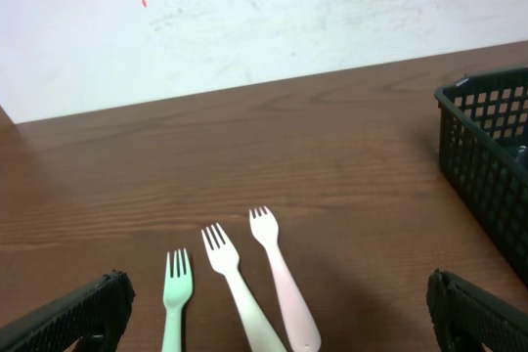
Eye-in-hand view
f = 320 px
sideways move needed to align with the black container seen at column 513, row 115?
A. left 9.7 inches
B. right 9.7 inches
Answer:
B.
How much farther forward along the gripper's pointing direction is the black container seen at column 513, row 115 than the fingertips?
A. 21.4 inches
B. 9.9 inches
Answer:
B.
